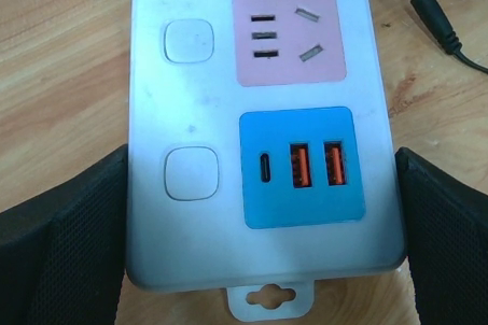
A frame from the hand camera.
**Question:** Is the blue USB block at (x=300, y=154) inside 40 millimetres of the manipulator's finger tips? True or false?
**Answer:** True.

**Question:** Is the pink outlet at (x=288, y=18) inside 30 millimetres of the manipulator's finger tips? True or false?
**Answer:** False.

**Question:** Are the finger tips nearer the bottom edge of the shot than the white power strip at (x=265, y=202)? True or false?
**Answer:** False.

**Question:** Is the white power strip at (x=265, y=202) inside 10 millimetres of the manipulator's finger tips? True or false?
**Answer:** False.

